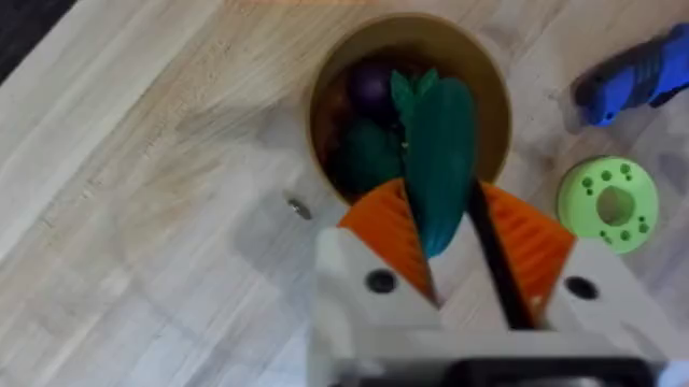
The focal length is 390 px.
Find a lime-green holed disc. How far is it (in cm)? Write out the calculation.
Position in the image: (608, 194)
Edge pixels: (563, 181), (656, 221)
Size in the image = √((656 − 563)² + (221 − 181)²) = 101 px
Physical size ≈ 9.0 cm
Depth = focal length × physical size ÷ size in the image = 390 × 9.0 ÷ 101 = 34.8 cm
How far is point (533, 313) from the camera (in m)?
0.111
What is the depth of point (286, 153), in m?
0.344
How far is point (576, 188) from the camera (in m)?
0.346
